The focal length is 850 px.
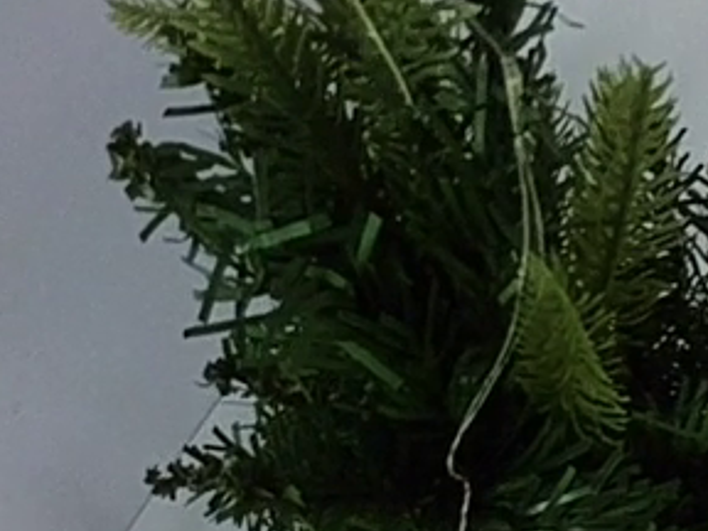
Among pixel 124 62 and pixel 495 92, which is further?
pixel 124 62

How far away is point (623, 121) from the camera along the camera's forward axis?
12.9 cm

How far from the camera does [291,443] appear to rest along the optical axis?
0.140m

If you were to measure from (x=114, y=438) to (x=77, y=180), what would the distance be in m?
0.239

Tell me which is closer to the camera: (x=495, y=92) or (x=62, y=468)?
(x=495, y=92)

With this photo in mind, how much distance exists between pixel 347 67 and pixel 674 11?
1.881ft

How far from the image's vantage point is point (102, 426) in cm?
71.1

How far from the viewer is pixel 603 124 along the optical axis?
0.131m

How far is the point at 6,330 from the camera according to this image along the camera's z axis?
634 millimetres

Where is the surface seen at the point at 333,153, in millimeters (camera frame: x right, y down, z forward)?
(-3, -17, 126)

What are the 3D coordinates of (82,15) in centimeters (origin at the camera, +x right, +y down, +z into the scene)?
(-19.7, -17.7, 57.0)

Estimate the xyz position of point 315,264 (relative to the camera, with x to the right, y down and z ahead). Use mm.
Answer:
(-6, 0, 127)

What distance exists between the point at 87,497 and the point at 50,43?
1.322 ft

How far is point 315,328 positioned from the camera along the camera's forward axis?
131 millimetres

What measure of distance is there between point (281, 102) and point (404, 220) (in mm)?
26

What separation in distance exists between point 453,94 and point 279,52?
0.027 metres

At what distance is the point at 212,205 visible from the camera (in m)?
0.123

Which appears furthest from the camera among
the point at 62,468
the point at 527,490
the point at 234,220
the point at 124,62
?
the point at 62,468

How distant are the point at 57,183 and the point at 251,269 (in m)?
0.529

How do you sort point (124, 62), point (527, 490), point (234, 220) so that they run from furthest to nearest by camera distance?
point (124, 62) > point (527, 490) > point (234, 220)

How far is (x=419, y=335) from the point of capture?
0.445 ft

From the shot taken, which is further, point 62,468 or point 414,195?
point 62,468

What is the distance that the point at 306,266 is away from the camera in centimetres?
12.6
